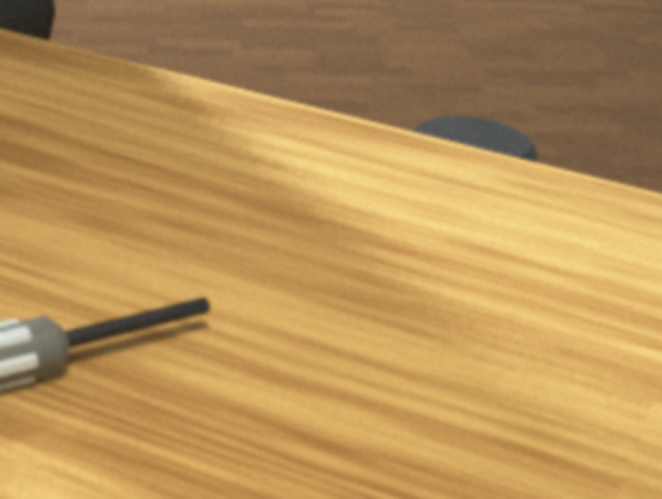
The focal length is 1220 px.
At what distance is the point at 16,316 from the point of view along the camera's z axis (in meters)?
0.327

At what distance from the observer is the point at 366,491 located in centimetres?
27.4

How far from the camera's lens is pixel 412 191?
42.6 cm

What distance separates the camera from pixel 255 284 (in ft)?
1.165

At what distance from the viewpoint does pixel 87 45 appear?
3.499ft

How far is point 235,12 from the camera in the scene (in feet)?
3.925

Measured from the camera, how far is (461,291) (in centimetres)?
36.4
